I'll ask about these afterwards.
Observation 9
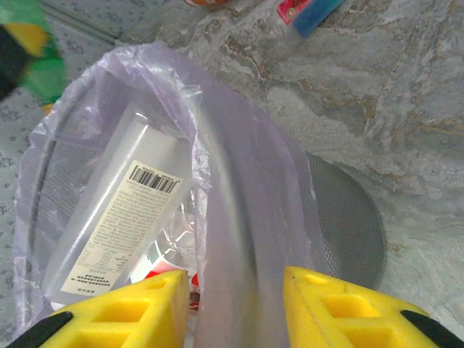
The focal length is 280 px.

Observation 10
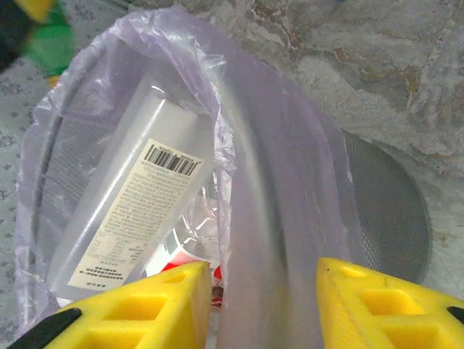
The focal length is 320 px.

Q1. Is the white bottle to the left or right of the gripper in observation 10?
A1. left

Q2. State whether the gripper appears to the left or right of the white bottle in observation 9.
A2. right

